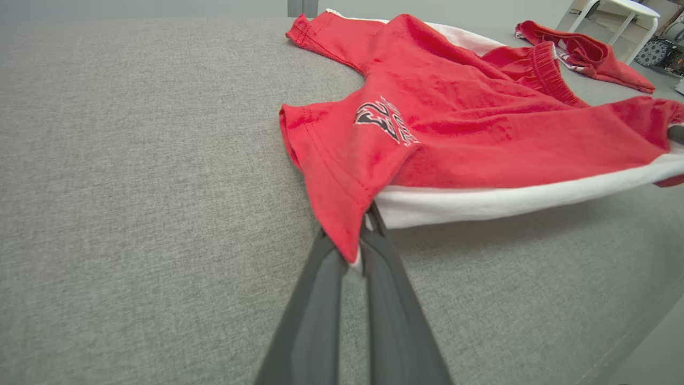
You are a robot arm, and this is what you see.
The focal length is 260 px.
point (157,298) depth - 11.3 cm
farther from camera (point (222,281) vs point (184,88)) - Point (184,88)
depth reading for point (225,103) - 19.3 cm
